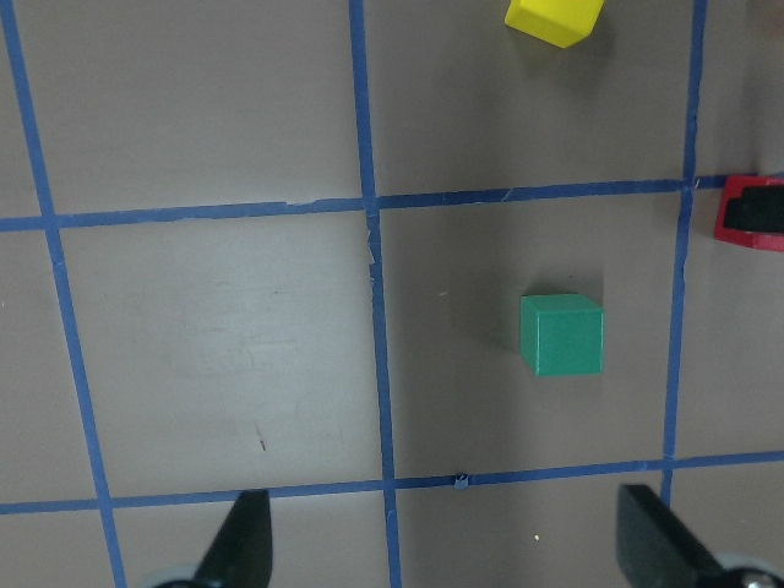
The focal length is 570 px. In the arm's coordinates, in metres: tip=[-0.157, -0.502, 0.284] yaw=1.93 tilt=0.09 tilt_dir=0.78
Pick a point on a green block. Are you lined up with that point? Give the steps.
Green block: at (561, 325)
Where the gripper would land: (399, 297)
Gap right in the picture ≈ 0.114 m
Gap up in the picture ≈ -0.014 m
Picture right, in the arm's axes = (cos(yaw), sin(yaw)) = (cos(1.93), sin(1.93)) = (-0.352, 0.936)
Picture up, in the arm's axes = (-sin(yaw), cos(yaw)) = (-0.936, -0.352)
Move = gap right × picture right + gap up × picture up = 0.114 × (-0.352, 0.936) + (-0.014) × (-0.936, -0.352) = (-0.027, 0.112) m
Goal = tip + move = (-0.157, -0.502) + (-0.027, 0.112) = (-0.184, -0.390) m
Length of the move = √((-0.027)² + 0.112²) = 0.115 m
Lined up (within 0.02 m)? 0.115 ≥ 0.02, so no
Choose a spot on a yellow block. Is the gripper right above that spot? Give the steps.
Yellow block: at (561, 23)
Where the gripper would land: (399, 297)
Gap right in the picture ≈ 0.103 m
Gap up in the picture ≈ 0.184 m
Picture right, in the arm's axes = (cos(yaw), sin(yaw)) = (cos(1.93), sin(1.93)) = (-0.352, 0.936)
Picture up, in the arm's axes = (-sin(yaw), cos(yaw)) = (-0.936, -0.352)
Move = gap right × picture right + gap up × picture up = 0.103 × (-0.352, 0.936) + 0.184 × (-0.936, -0.352) = (-0.208, 0.032) m
Goal = tip + move = (-0.157, -0.502) + (-0.208, 0.032) = (-0.365, -0.470) m
Length of the move = √((-0.208)² + 0.032²) = 0.210 m
Lined up (within 0.02 m)? 0.210 ≥ 0.02, so no
